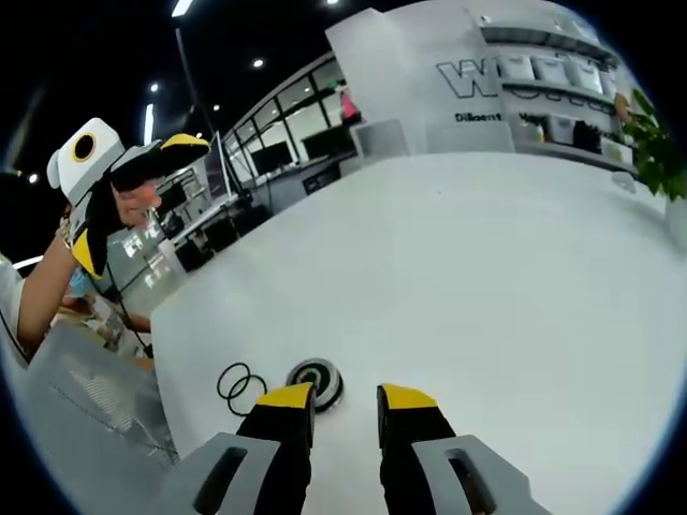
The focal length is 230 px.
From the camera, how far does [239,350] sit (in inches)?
8.76

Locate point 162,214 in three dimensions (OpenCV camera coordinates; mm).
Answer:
(-2699, -879, 2448)

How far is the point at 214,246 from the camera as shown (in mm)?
3329

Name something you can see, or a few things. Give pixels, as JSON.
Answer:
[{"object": "rings", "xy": [242, 384]}]

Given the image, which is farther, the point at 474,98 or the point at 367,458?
the point at 474,98

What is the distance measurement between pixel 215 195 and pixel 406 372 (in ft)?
2.973

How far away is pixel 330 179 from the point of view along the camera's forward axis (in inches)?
84.94

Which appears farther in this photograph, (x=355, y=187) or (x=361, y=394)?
(x=355, y=187)

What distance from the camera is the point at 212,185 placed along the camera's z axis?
74.5 centimetres

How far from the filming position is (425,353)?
15.9 centimetres

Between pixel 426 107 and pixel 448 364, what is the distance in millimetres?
2454

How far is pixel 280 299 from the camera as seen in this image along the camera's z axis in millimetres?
280

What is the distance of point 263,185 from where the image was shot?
91.13 inches

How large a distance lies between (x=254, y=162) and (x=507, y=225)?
267.4 centimetres

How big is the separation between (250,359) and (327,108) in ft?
12.098

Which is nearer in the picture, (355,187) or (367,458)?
(367,458)

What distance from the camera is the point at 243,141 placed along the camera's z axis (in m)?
3.867

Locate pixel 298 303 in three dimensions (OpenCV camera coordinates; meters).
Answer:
(-0.056, 0.035, 0.262)
